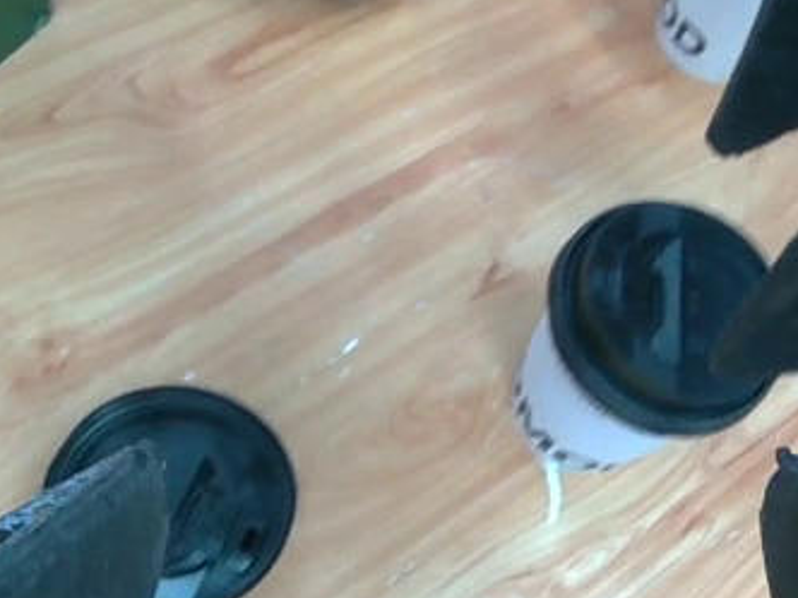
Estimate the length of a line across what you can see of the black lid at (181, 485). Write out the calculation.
Physical size ≈ 9.0 cm
Edges: (112, 401), (258, 580)
Size in the image = √((258 − 112)² + (580 − 401)²) = 231 px
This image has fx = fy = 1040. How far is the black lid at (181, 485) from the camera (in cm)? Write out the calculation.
Distance from the camera = focal length × physical size / size in the image = 1040 × 9.0 / 231 = 40.5 cm
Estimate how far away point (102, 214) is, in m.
0.452
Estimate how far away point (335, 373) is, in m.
0.451
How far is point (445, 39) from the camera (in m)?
0.534
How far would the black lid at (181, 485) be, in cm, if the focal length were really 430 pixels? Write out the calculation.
Distance from the camera = focal length × physical size / size in the image = 430 × 9.0 / 231 = 16.8 cm
